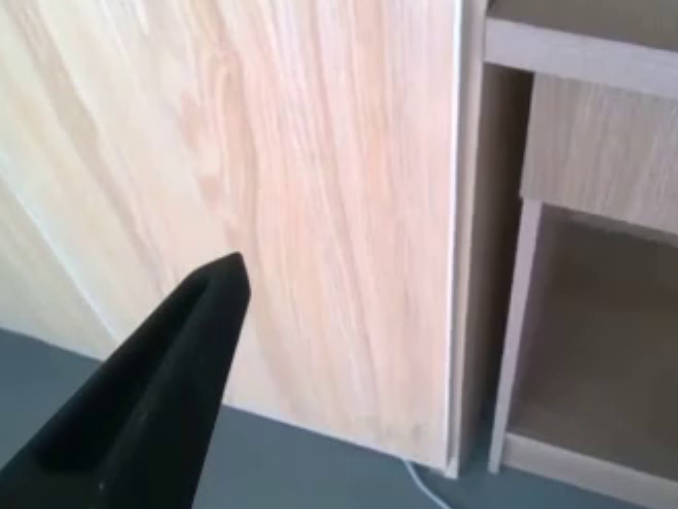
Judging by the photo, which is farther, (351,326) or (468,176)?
(351,326)

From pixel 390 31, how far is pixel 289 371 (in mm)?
477

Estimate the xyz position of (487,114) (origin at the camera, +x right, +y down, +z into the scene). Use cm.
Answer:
(9.6, -8.9, 42.9)

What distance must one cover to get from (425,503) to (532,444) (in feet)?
0.605

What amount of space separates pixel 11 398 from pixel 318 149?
800mm

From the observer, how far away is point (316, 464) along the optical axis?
3.091 feet

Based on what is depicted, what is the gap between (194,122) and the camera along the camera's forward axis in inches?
20.40

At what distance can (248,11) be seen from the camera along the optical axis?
42.4cm

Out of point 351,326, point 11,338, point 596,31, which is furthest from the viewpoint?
point 11,338

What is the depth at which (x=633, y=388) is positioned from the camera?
81.5 cm

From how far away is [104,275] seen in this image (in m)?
0.766

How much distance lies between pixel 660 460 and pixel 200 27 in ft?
2.239

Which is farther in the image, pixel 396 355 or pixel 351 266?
pixel 396 355

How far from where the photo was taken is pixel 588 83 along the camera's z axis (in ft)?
1.270

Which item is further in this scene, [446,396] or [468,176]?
[446,396]

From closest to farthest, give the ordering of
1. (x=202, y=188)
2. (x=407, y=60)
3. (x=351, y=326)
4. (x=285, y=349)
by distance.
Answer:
1. (x=407, y=60)
2. (x=202, y=188)
3. (x=351, y=326)
4. (x=285, y=349)

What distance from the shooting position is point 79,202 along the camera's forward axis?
2.202 feet

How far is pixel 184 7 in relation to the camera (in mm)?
442

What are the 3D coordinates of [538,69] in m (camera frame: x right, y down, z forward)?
(0.114, -0.105, 0.377)

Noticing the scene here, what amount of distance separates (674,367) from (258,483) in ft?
1.922

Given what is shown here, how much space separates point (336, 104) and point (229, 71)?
0.075m

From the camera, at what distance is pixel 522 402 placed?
2.690 feet

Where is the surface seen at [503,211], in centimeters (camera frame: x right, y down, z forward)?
(14.0, -3.6, 55.9)
